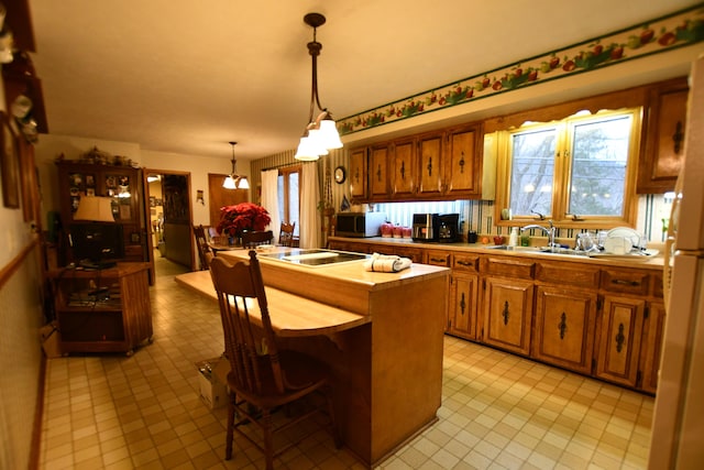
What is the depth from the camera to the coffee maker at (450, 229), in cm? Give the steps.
Opposite edges: (449, 213), (449, 242)
True span parallel to the image plane ~ 32.0 cm
Span in pixels = 242 - 213 = 29 px
Focal length ~ 310 px
Distance = focal length * true span / span in pixels = 310 * 32.0 / 29 = 342.1 cm
